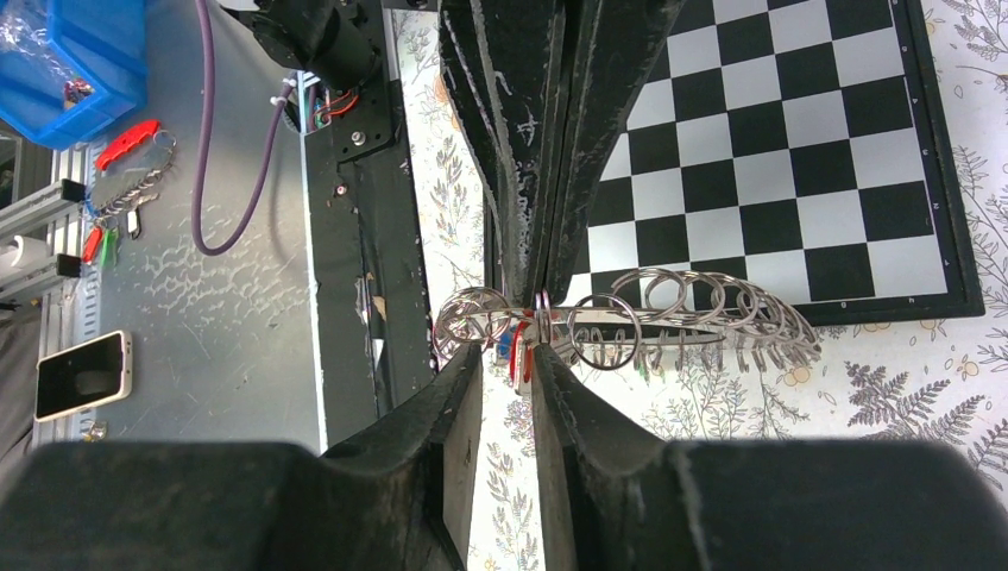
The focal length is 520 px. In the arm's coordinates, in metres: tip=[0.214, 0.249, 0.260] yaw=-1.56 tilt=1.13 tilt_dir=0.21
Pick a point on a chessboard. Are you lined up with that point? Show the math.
Chessboard: pixel (779, 177)
Where the gripper would land if lowered straight down: (638, 383)
Offset right in the picture ~ 0.104 m
Offset up in the picture ~ 0.135 m
Picture right, in the arm's axes = (cos(yaw), sin(yaw)) = (cos(-1.56), sin(-1.56)) = (0.011, -1.000)
Picture up, in the arm's axes = (-sin(yaw), cos(yaw)) = (1.000, 0.011)
Move = offset right * picture right + offset up * picture up = 0.104 * (0.011, -1.000) + 0.135 * (1.000, 0.011) = (0.136, -0.103) m
New position = tip + move = (0.214, 0.249) + (0.136, -0.103) = (0.350, 0.146) m
Length of the move = sqrt(0.136**2 + (-0.103)**2) = 0.171 m
Lined up (within 0.02 m)? 0.171 >= 0.02, so no
